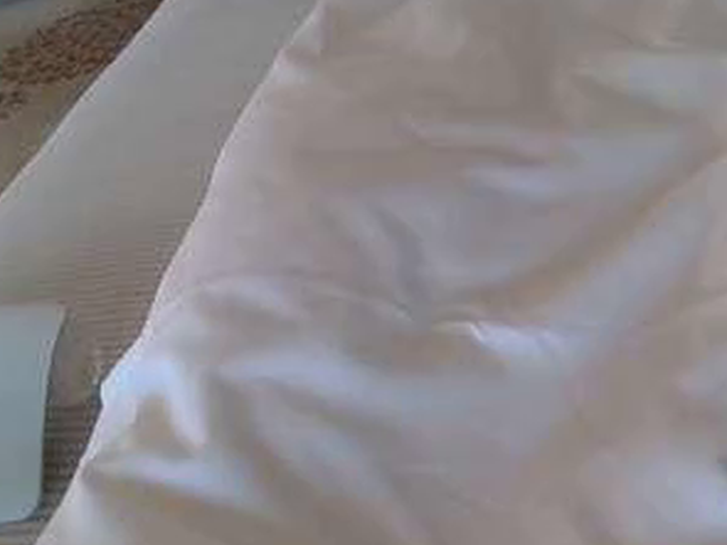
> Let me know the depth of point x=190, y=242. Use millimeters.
Roughly 423 mm from the viewpoint.
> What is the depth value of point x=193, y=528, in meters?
The depth is 0.293 m.
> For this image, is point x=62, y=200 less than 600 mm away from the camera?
No
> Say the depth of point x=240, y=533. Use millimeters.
About 293 mm.
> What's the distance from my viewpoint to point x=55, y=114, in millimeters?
Its depth is about 2410 mm.
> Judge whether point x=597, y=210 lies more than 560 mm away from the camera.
No
